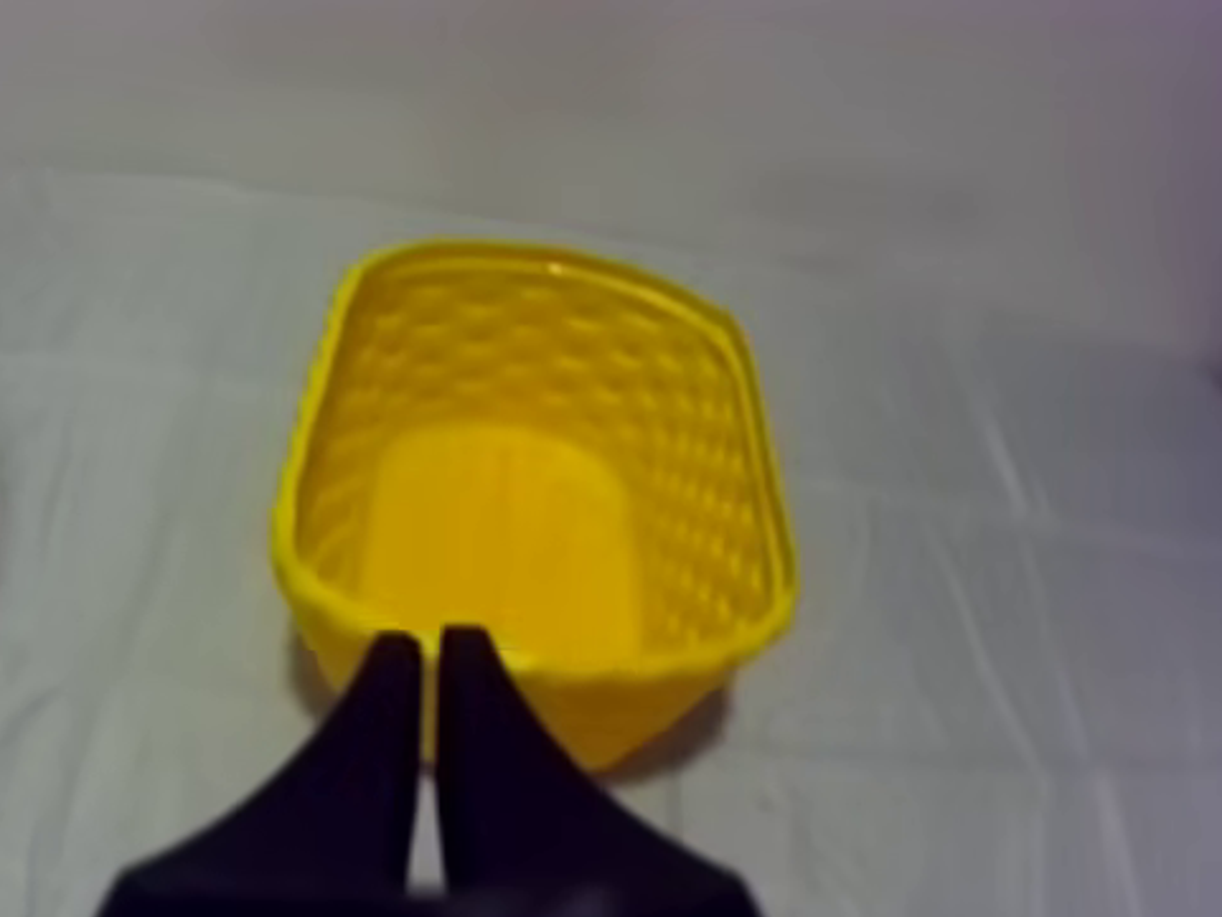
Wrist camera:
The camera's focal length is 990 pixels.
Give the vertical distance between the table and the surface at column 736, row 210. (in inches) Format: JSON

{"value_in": 1.2}

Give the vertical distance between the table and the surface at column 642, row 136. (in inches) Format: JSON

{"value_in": 2.7}

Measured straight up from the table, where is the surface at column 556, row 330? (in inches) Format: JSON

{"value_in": 2.6}

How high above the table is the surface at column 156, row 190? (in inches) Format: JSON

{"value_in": 0.0}

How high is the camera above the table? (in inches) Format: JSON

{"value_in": 14.0}

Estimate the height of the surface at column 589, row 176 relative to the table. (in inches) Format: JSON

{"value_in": 1.4}

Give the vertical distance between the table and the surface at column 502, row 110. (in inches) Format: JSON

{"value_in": 2.7}

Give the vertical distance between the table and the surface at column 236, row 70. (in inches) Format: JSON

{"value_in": 2.9}

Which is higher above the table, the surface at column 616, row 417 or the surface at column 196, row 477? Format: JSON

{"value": "surface at column 616, row 417"}

